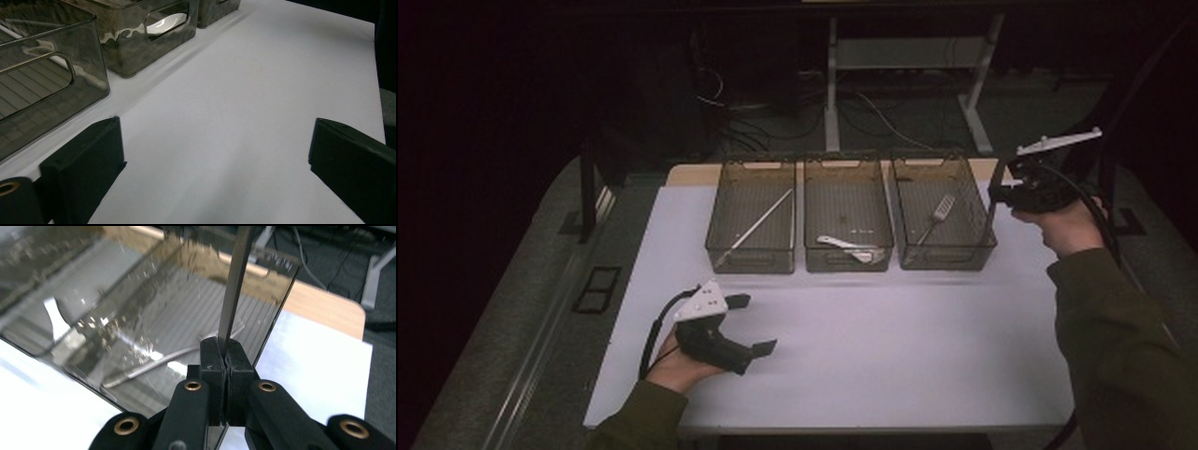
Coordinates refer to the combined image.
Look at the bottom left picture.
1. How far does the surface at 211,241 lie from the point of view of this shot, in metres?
Approx. 0.304 m.
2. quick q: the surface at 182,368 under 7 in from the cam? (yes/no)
No.
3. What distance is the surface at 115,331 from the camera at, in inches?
Approx. 9.0 in.
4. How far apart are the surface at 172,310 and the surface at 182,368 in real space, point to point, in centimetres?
Approx. 9.4 cm.
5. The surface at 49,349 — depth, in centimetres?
Approx. 18.8 cm.
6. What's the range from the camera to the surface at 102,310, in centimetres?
Approx. 22.6 cm.
